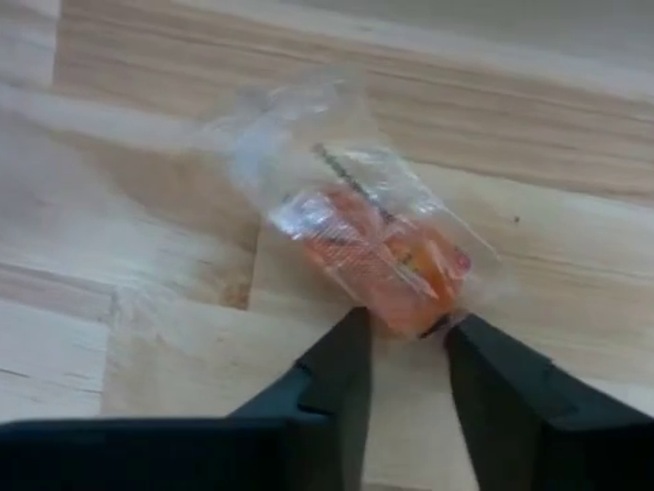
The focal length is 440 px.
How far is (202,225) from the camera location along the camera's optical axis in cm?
11.0

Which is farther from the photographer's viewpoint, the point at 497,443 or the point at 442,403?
the point at 442,403

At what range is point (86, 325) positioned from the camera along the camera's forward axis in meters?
0.12

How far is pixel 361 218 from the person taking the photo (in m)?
0.10

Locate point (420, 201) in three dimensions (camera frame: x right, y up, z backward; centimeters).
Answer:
(2.2, 1.0, -10.2)

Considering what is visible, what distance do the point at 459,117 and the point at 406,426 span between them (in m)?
0.08

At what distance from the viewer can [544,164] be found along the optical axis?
0.318ft

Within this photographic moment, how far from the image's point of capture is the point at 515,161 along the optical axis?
0.10 meters

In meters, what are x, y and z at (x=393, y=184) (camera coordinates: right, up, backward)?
(0.016, 0.014, -0.102)

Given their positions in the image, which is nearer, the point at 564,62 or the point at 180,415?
the point at 564,62

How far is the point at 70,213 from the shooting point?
114 mm

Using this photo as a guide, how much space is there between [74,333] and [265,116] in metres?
0.07

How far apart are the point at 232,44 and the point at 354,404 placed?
0.08m

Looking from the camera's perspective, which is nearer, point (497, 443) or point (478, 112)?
point (497, 443)

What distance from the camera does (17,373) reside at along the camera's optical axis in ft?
0.40

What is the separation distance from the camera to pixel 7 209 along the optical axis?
0.12m

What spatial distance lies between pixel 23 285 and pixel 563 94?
139 millimetres
